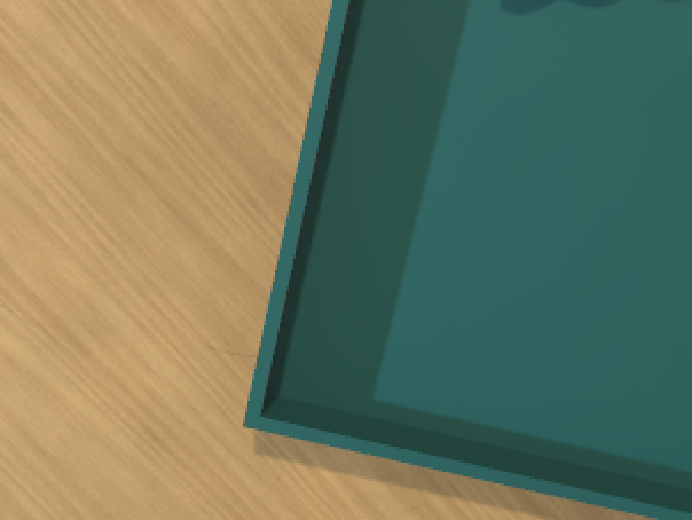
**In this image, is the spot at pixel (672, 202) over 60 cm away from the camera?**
No

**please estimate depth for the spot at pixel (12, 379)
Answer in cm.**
30.5 cm or so.

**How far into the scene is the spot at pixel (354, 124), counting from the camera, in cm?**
The camera is 28.1 cm from the spot at pixel (354, 124).

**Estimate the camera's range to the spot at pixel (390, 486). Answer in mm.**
Depth: 305 mm.

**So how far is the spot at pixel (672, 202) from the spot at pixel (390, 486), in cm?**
Straight line: 8.9 cm.

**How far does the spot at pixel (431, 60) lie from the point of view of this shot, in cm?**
Roughly 27.6 cm.

